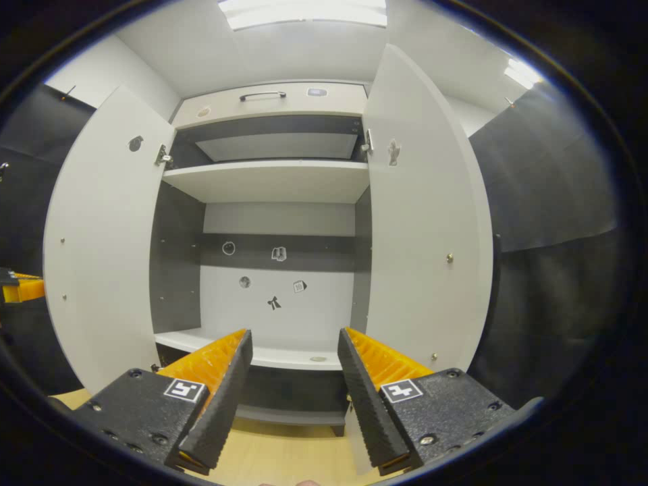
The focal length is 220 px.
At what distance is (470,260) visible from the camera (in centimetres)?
13.2

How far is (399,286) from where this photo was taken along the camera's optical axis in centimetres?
26.1

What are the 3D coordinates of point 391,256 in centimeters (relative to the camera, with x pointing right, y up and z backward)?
(9.7, -2.2, -29.7)

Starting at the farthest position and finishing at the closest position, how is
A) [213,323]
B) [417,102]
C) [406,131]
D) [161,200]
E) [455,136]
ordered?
1. [213,323]
2. [161,200]
3. [406,131]
4. [417,102]
5. [455,136]

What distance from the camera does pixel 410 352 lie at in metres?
0.20

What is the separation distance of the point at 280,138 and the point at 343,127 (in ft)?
0.58

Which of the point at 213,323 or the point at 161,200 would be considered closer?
the point at 161,200

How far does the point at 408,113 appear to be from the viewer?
0.20 meters

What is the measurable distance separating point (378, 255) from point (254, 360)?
1.093 ft

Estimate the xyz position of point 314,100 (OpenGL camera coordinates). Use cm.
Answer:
(-0.8, 38.5, -40.9)

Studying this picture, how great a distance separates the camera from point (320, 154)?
644 mm

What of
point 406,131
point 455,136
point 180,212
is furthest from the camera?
point 180,212

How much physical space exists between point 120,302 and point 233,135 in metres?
0.54

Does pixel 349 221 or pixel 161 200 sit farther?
pixel 349 221

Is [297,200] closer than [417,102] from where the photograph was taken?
No

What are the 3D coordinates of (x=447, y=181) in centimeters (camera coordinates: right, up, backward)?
(10.9, 5.9, -15.9)

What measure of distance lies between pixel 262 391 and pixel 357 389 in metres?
0.59

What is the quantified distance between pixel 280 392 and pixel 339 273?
0.47m

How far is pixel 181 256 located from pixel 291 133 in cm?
50.0

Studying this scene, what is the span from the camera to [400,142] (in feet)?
0.80

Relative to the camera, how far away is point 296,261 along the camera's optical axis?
2.262ft

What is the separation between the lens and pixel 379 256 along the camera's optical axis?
35.0cm

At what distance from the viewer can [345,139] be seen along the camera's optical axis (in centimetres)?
53.6
